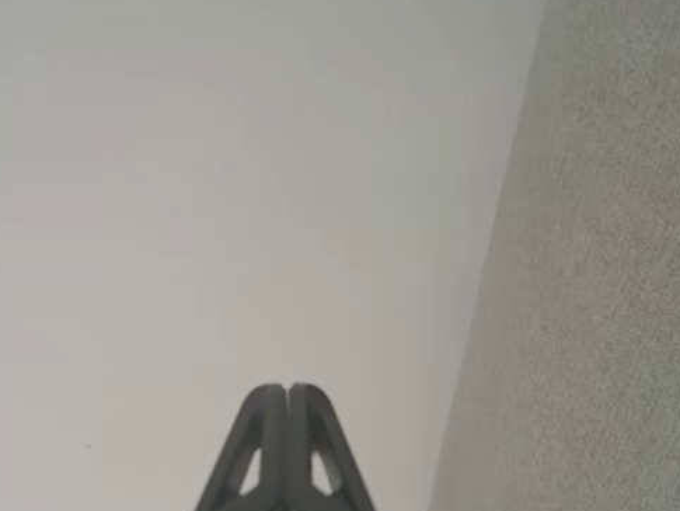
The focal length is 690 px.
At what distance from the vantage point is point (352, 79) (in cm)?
53.0

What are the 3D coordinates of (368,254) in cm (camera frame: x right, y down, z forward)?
(2.3, 0.1, 59.2)

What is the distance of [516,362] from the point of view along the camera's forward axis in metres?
0.346

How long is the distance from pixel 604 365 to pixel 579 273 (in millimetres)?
41

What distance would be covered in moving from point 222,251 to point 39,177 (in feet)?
0.500

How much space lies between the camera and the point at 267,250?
567 mm

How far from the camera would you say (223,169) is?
53.3 cm

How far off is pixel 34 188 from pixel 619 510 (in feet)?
1.473

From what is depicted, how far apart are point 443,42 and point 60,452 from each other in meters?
0.490

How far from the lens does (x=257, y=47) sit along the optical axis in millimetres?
505

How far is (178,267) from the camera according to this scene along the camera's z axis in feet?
1.827

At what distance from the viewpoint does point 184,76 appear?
1.640 ft

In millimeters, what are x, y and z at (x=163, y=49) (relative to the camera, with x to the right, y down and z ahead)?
(-127, -147, 490)

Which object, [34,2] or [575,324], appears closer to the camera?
[575,324]

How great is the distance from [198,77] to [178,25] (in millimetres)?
38

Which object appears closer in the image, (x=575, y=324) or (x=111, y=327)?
(x=575, y=324)

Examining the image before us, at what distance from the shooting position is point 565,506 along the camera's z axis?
284 mm

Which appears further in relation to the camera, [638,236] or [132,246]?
[132,246]

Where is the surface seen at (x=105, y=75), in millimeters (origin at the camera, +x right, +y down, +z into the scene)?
(-169, -130, 489)

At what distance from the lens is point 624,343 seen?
243 mm

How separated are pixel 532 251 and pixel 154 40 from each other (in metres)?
0.310
